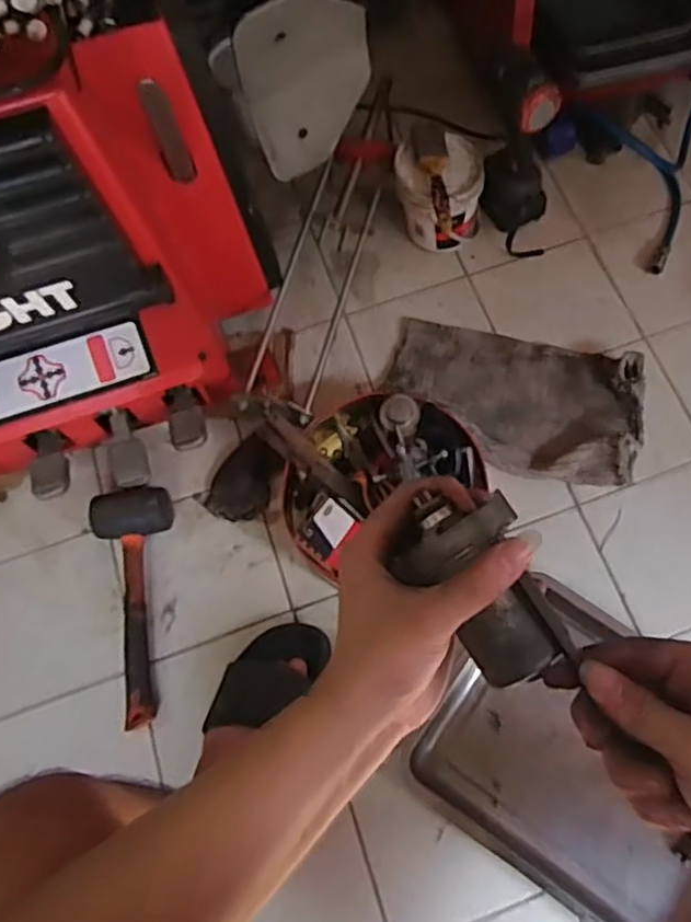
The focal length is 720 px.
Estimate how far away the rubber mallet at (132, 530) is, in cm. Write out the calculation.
Endpoints: (115, 490), (155, 718)
Real size ≈ 28.8 cm
Size in pixels = √((155 − 115)² + (718 − 490)²) = 231 px
Distance = focal length × real size ÷ size in pixels = 720 × 28.8 ÷ 231 = 89.8 cm
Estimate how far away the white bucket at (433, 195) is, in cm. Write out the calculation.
Endpoints: (435, 125), (435, 251)
Real size ≈ 18.6 cm
Size in pixels = 251 − 125 = 126 px
Distance = focal length × real size ÷ size in pixels = 720 × 18.6 ÷ 126 = 106.3 cm
